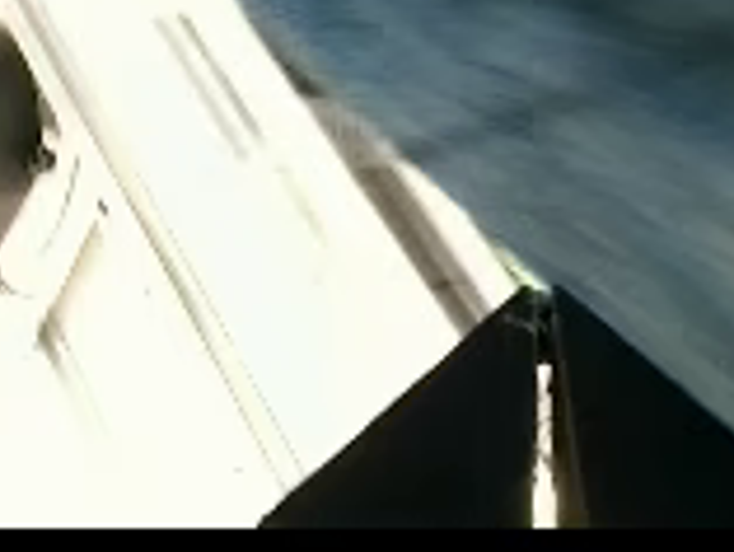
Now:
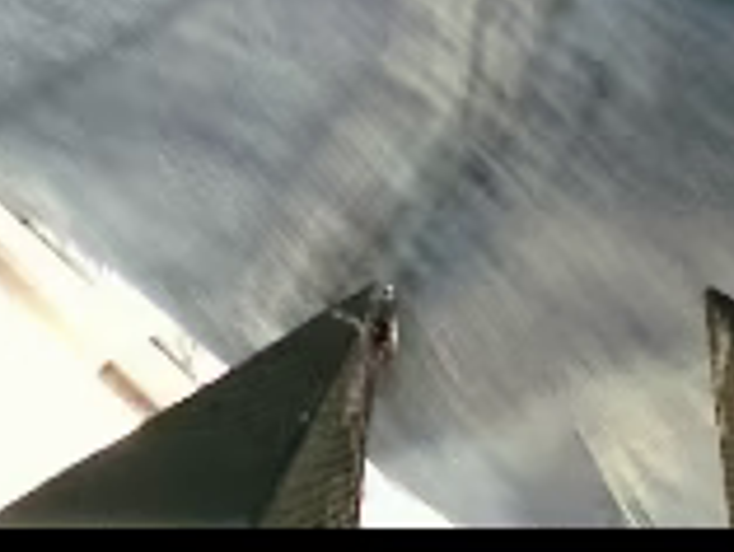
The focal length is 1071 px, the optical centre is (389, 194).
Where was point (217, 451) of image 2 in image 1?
on the gripper
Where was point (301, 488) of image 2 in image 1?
on the gripper
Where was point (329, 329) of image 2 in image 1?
on the gripper
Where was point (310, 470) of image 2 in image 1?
on the gripper
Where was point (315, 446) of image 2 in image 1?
on the gripper
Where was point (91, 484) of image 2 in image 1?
on the gripper
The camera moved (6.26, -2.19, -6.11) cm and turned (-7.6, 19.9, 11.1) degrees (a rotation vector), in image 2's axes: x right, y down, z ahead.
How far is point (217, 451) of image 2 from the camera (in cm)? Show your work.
Match in image 1: it moves with the camera, so can't triangulate
Depth ≈ 11.2 cm
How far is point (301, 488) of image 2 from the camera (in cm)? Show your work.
Match in image 1: it moves with the camera, so can't triangulate
Depth ≈ 12.5 cm
